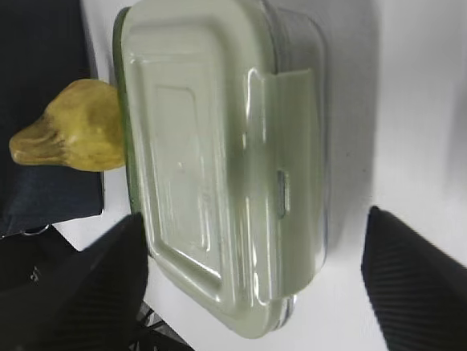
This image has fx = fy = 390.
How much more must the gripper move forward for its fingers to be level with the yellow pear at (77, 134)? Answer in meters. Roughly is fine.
around 0.17 m

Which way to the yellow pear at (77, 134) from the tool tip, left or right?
left

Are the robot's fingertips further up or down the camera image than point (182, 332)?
up

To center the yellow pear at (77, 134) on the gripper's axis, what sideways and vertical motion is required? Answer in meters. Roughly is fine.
left by 0.12 m, down by 0.03 m

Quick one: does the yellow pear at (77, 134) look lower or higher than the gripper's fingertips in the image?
higher

